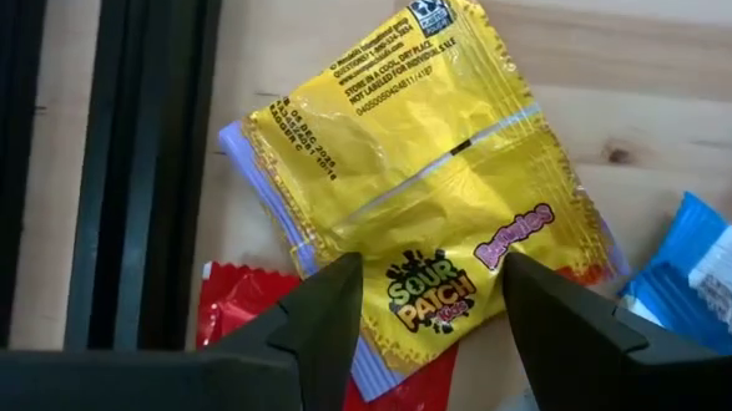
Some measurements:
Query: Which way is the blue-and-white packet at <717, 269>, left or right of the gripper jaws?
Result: Relative to the gripper, the blue-and-white packet at <717, 269> is on the right.
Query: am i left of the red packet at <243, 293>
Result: No
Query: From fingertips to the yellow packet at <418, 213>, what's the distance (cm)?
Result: The yellow packet at <418, 213> is located 2.2 cm from the end effector's fingertips.
